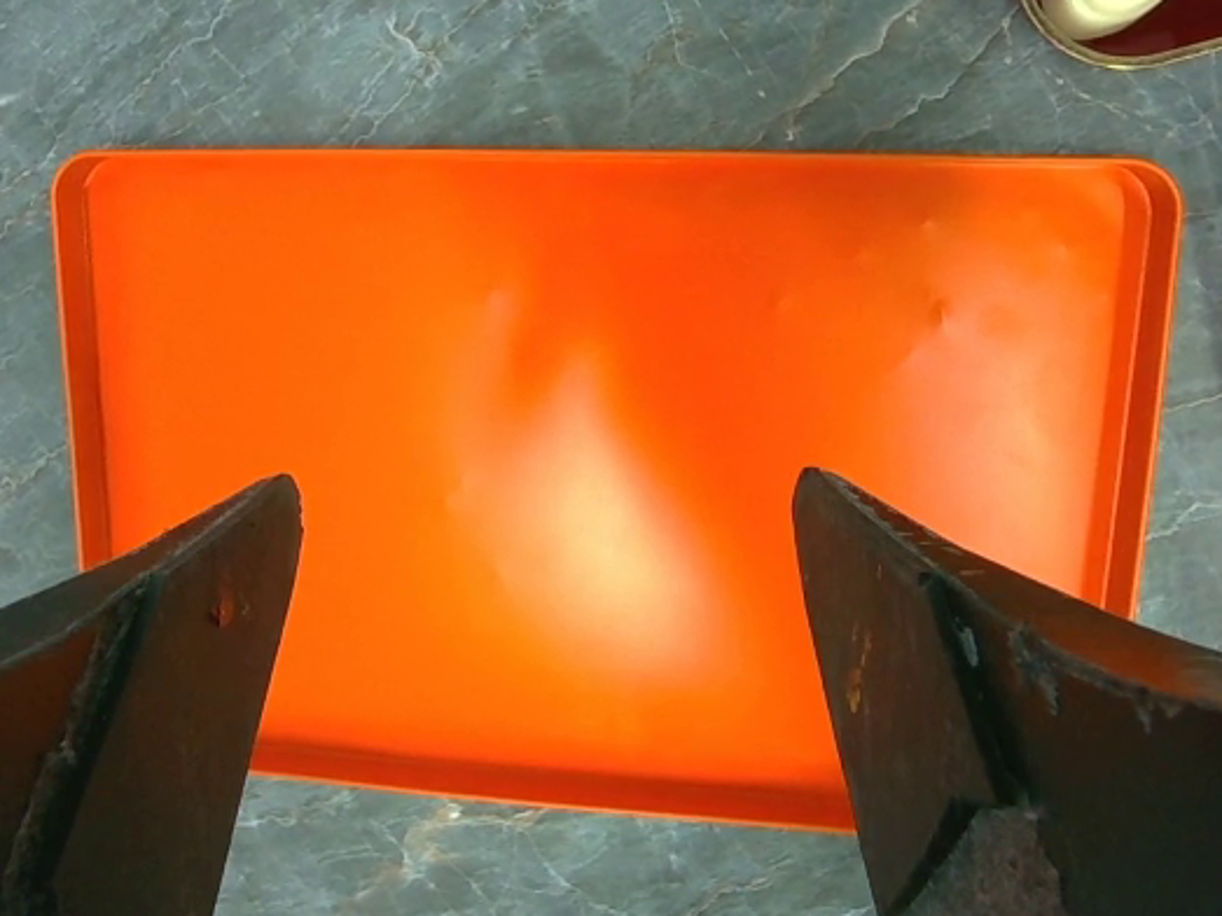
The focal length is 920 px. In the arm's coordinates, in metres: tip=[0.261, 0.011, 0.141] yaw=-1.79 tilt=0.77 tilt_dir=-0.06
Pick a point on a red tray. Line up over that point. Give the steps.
Red tray: at (545, 379)
Going straight down, the gripper lands at: (617, 385)
Error right in the image ~ -0.022 m
Error up in the image ~ 0.002 m
Image right, in the arm's axes = (cos(yaw), sin(yaw)) = (cos(-1.79), sin(-1.79)) = (-0.217, -0.976)
Image up, in the arm's axes = (-sin(yaw), cos(yaw)) = (0.976, -0.217)
Move = error right * image right + error up * image up = -0.022 * (-0.217, -0.976) + 0.002 * (0.976, -0.217) = (0.007, 0.021) m
Goal = tip + move = (0.261, 0.011) + (0.007, 0.021) = (0.268, 0.032) m
Distance to move = sqrt(0.007**2 + 0.021**2) = 0.022 m
Lined up before moving (within 0.02 m)? 0.022 >= 0.02, so no
